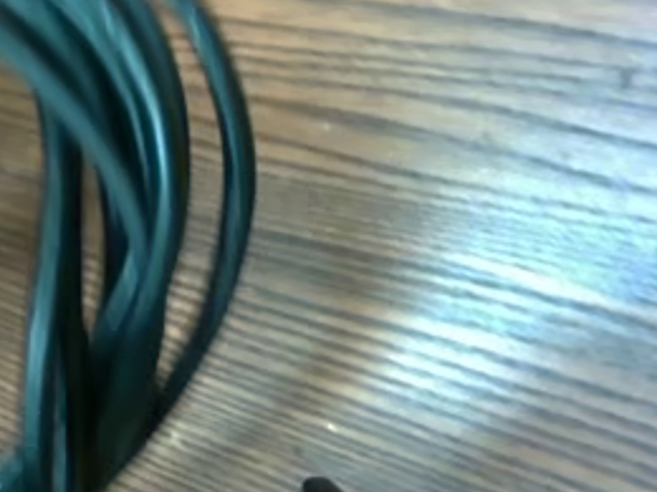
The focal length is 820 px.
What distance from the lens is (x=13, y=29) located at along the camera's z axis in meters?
0.109

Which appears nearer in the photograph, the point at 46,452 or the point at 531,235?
the point at 46,452

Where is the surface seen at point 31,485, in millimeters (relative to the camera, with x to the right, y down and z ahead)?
(-45, 37, 120)

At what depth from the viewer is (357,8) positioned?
0.723 ft

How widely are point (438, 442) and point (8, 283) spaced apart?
0.131m

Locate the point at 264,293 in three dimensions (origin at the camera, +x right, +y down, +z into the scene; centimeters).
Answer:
(-1.8, 1.3, 21.7)

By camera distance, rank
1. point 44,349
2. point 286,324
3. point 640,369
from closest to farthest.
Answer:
point 44,349
point 640,369
point 286,324

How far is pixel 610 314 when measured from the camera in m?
0.197

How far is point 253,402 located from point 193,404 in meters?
0.017

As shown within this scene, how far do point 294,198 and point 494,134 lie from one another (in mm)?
51

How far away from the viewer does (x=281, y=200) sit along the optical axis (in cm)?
21.9

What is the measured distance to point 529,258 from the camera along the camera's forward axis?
203mm

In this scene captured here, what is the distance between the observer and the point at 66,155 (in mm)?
115

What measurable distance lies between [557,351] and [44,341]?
0.123 m

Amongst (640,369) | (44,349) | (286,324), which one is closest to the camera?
(44,349)

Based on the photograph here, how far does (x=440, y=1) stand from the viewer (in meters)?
0.215

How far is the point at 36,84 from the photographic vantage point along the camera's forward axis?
0.111 meters

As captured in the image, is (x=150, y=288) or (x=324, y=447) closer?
(x=150, y=288)

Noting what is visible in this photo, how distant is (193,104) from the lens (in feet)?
0.750

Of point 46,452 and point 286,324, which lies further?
point 286,324

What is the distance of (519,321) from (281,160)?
70 mm

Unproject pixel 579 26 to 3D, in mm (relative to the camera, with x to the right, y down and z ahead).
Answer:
(57, -51, 206)
